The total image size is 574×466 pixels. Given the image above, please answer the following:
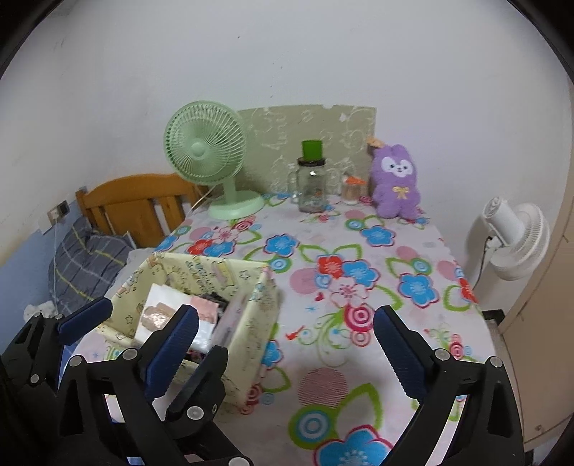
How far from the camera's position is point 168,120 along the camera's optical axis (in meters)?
0.616

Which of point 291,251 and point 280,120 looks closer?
point 291,251

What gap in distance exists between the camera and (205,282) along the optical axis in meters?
0.304

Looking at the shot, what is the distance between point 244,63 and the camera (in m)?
0.485

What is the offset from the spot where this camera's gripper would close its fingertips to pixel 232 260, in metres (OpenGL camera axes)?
(-0.068, 0.017, -0.147)

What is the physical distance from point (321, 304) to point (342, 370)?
11.4 cm

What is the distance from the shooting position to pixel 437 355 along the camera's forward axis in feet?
0.207

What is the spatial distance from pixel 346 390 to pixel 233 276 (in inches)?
8.05

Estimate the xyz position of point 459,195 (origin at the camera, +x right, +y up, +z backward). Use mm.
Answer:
(606, 173, -580)

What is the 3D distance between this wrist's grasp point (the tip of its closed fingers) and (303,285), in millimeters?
242

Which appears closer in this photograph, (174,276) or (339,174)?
(174,276)

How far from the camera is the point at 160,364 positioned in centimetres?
6.8

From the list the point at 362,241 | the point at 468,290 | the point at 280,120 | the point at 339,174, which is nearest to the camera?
the point at 468,290

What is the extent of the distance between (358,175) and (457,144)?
0.368 m

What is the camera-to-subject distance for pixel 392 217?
0.532 meters

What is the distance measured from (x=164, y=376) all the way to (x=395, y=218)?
58.9 cm

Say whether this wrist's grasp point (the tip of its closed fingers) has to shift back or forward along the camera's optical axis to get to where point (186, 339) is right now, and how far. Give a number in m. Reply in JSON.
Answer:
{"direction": "back", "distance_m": 0.036}

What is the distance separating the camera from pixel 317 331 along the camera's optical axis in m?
0.291

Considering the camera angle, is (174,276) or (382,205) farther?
(382,205)

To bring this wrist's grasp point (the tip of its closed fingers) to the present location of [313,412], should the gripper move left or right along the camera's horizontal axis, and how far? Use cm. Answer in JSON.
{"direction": "right", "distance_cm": 3.0}

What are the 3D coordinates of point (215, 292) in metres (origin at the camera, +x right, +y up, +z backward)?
(-0.102, -0.069, -0.308)

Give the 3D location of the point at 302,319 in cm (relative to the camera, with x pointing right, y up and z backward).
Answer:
(2.6, -10.8, -31.0)

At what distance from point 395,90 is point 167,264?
70.5 cm

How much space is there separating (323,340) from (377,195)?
0.423 meters

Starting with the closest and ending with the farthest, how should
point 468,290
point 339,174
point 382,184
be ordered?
point 468,290 < point 382,184 < point 339,174

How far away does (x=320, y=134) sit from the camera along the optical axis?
1.934 feet

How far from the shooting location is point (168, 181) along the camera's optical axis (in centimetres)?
72.1
